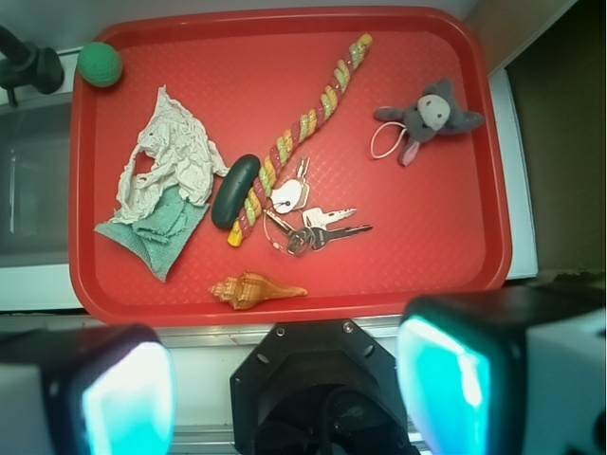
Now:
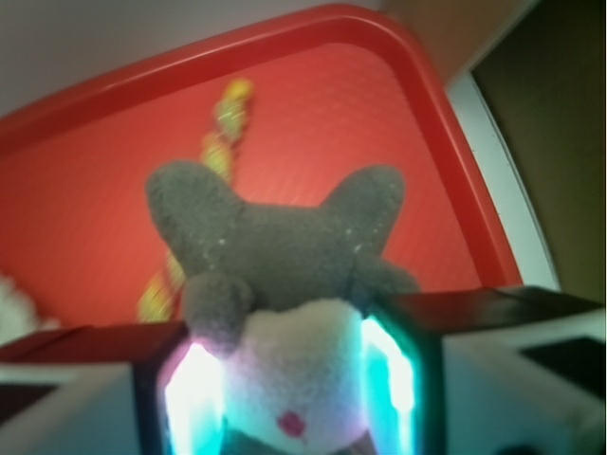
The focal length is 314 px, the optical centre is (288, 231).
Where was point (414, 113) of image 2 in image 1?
[465, 87]
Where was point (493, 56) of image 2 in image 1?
[524, 66]
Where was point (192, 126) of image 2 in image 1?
[328, 55]
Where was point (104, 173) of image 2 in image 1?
[267, 66]
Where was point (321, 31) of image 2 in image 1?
[422, 22]
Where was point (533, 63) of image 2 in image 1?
[544, 73]
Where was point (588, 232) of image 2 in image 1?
[555, 183]
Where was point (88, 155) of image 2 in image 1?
[259, 53]
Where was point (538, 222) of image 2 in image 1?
[527, 179]
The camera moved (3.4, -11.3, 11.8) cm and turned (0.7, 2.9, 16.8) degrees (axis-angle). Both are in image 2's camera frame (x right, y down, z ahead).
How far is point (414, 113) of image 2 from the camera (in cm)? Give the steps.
In image 1: (465, 87)
Lens distortion: too large to triangulate
Depth by eye ≈ 20.8 cm
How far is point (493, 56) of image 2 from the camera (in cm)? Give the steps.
In image 1: (524, 66)
Lens distortion: too large to triangulate
Depth by eye ≈ 19.4 cm
